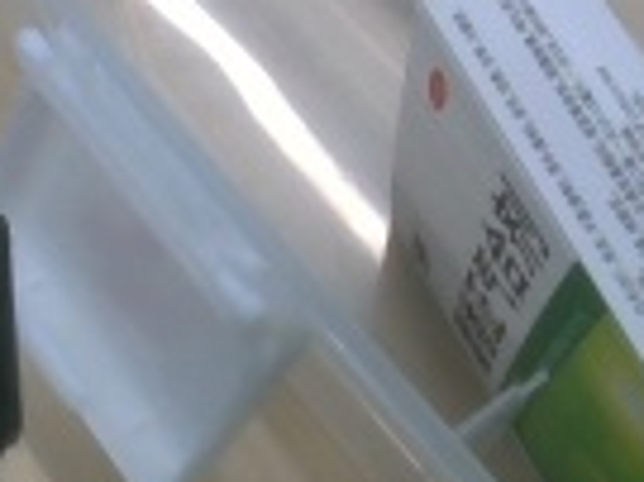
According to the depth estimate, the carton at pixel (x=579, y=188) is 156 mm from the camera.
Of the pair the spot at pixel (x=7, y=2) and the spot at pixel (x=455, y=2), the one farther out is the spot at pixel (x=7, y=2).
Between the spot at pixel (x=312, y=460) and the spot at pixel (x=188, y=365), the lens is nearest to the spot at pixel (x=188, y=365).
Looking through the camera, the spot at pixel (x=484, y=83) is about 163 mm away.
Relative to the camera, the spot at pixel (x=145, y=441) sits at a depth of 179 mm.
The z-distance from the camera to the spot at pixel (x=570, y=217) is 154 mm.
